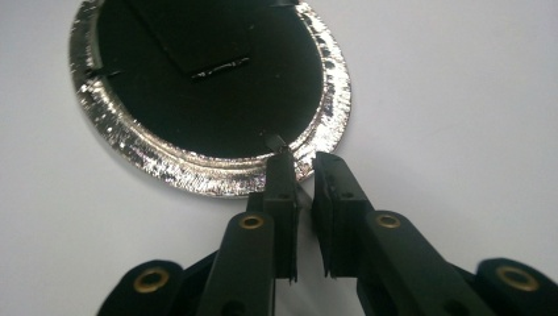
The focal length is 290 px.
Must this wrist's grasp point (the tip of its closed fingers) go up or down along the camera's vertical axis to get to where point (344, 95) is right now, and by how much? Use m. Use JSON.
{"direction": "up", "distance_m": 0.035}

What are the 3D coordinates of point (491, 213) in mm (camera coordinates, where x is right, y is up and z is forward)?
(89, -23, 118)

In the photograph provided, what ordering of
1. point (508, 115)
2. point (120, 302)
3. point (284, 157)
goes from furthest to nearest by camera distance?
1. point (508, 115)
2. point (284, 157)
3. point (120, 302)

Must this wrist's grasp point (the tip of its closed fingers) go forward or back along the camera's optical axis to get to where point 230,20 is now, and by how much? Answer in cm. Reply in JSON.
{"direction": "forward", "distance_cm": 3.2}

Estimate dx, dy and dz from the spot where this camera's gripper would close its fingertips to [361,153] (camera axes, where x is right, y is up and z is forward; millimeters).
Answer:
(28, 8, 15)

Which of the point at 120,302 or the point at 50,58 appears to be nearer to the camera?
the point at 120,302

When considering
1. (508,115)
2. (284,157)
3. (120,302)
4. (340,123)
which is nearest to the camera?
(120,302)

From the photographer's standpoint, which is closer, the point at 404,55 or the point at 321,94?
the point at 321,94

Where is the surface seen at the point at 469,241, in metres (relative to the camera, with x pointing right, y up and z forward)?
(0.075, -0.033, 0.112)

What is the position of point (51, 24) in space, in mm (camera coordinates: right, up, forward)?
(-125, 74, 157)

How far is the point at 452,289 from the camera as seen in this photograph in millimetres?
47

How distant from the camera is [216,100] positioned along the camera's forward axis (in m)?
0.11

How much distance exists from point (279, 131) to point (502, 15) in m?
0.18

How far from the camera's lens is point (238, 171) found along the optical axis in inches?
3.89

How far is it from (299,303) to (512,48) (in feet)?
0.62

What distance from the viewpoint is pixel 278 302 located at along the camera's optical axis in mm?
98

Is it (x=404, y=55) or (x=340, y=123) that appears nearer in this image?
(x=340, y=123)

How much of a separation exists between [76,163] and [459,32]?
217 millimetres

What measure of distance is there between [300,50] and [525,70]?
131 millimetres

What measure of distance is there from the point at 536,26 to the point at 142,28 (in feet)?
0.76

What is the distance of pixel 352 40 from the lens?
0.536 ft

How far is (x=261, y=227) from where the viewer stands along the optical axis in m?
0.07

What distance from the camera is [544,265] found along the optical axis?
10.9 cm

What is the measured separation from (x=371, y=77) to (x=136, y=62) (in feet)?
0.37

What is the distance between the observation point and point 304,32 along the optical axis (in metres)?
0.14

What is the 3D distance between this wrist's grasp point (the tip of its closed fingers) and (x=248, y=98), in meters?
0.04

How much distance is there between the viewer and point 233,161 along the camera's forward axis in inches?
3.94
